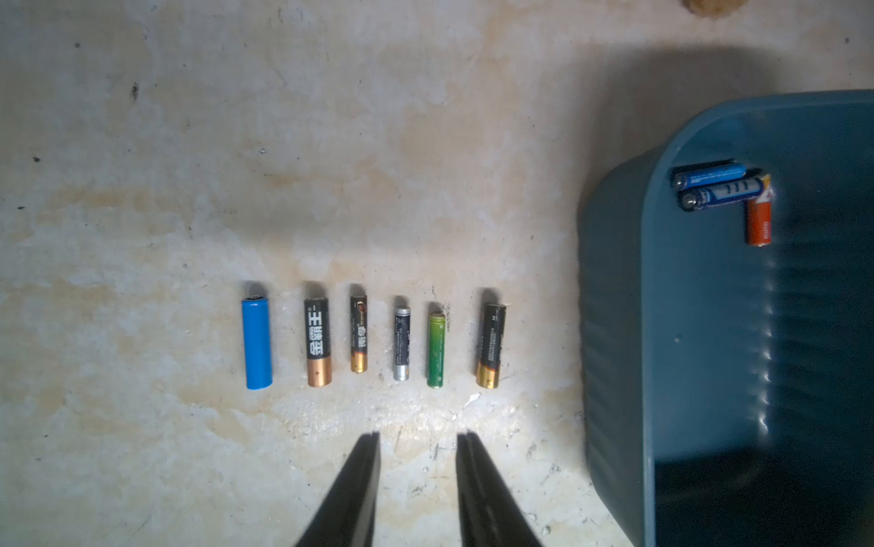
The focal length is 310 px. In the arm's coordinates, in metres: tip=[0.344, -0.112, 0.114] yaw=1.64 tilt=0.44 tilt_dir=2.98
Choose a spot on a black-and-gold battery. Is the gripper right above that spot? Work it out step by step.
Black-and-gold battery: at (359, 301)
Going straight down, the gripper lands at: (410, 355)
Gap right in the image ≈ -0.030 m
Gap up in the image ≈ 0.032 m
Image right, in the arm's axes = (cos(yaw), sin(yaw)) = (cos(1.64), sin(1.64)) = (-0.069, 0.998)
Image up, in the arm's axes = (-sin(yaw), cos(yaw)) = (-0.998, -0.069)
Move = gap right * image right + gap up * image up = -0.030 * (-0.069, 0.998) + 0.032 * (-0.998, -0.069) = (-0.030, -0.032) m
Target = tip + move = (0.344, -0.112) + (-0.030, -0.032) = (0.314, -0.144) m
Distance to move = sqrt((-0.030)^2 + (-0.032)^2) = 0.044 m
Lined up (within 0.02 m)? 0.044 >= 0.02, so no
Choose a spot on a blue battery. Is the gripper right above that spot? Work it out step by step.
Blue battery: at (256, 310)
Going straight down, the gripper lands at: (410, 355)
Gap right in the image ≈ -0.086 m
Gap up in the image ≈ 0.028 m
Image right, in the arm's axes = (cos(yaw), sin(yaw)) = (cos(1.64), sin(1.64)) = (-0.069, 0.998)
Image up, in the arm's axes = (-sin(yaw), cos(yaw)) = (-0.998, -0.069)
Move = gap right * image right + gap up * image up = -0.086 * (-0.069, 0.998) + 0.028 * (-0.998, -0.069) = (-0.022, -0.088) m
Target = tip + move = (0.344, -0.112) + (-0.022, -0.088) = (0.322, -0.200) m
Distance to move = sqrt((-0.022)^2 + (-0.088)^2) = 0.091 m
Lined up (within 0.02 m)? 0.091 >= 0.02, so no
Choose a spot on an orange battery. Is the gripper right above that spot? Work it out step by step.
Orange battery: at (757, 206)
Going straight down, the gripper lands at: (410, 355)
Gap right in the image ≈ 0.226 m
Gap up in the image ≈ 0.087 m
Image right, in the arm's axes = (cos(yaw), sin(yaw)) = (cos(1.64), sin(1.64)) = (-0.069, 0.998)
Image up, in the arm's axes = (-sin(yaw), cos(yaw)) = (-0.998, -0.069)
Move = gap right * image right + gap up * image up = 0.226 * (-0.069, 0.998) + 0.087 * (-0.998, -0.069) = (-0.102, 0.220) m
Target = tip + move = (0.344, -0.112) + (-0.102, 0.220) = (0.242, 0.108) m
Distance to move = sqrt((-0.102)^2 + 0.220^2) = 0.242 m
Lined up (within 0.02 m)? 0.242 >= 0.02, so no
